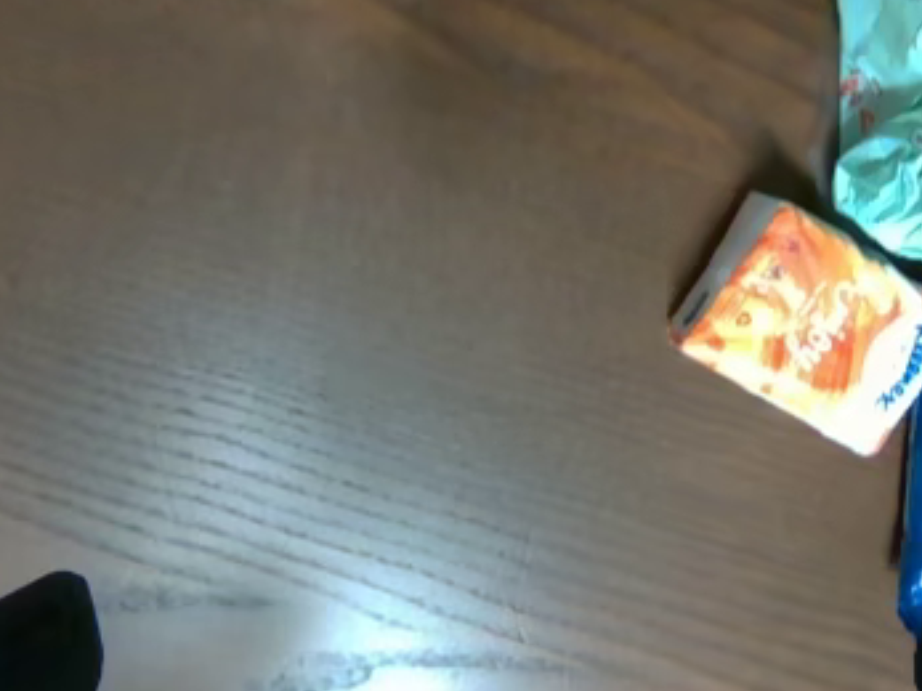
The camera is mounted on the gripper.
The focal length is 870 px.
**Which way, and how far, should the hand shift sideways to be centered on the orange packet @ <806, 320> (cm)?**
Should be 8.8 cm right.

**how far ahead of the gripper tips is the orange packet @ <806, 320> along its axis
Use cm.**
Around 15.5 cm to go.

